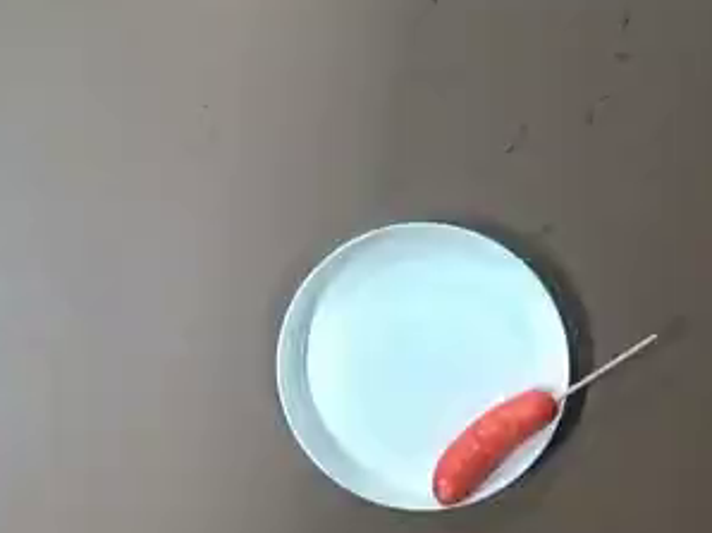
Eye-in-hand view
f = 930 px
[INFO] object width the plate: 0.182 m
